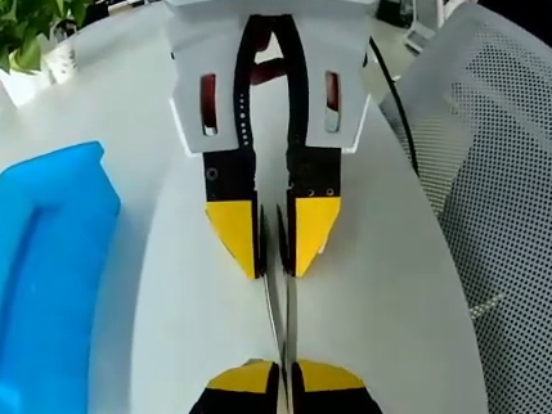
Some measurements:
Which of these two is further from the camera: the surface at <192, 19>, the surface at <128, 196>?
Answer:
the surface at <128, 196>
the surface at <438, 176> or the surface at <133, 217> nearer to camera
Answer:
the surface at <133, 217>
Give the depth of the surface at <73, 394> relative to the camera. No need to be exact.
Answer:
approximately 0.08 metres
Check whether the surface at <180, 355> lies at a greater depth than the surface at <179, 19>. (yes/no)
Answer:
yes
